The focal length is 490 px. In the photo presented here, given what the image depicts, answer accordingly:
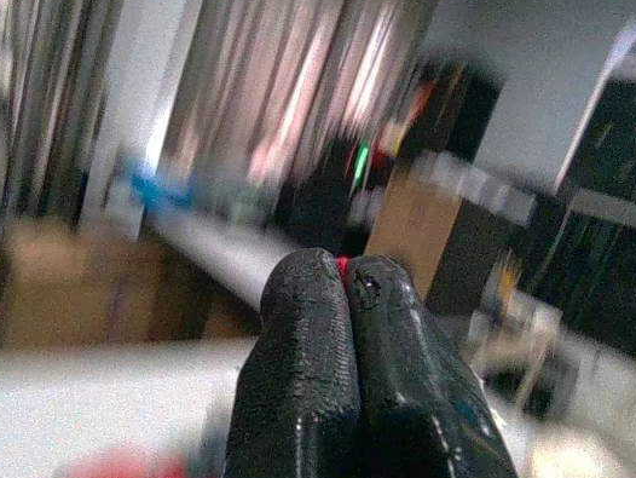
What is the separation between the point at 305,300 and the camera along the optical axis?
74 millimetres

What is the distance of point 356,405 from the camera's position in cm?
6.1

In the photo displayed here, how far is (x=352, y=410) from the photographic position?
59mm

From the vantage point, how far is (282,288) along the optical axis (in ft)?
0.260

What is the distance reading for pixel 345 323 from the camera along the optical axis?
0.237ft

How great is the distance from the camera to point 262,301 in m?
0.082

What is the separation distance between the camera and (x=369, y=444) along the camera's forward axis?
62mm
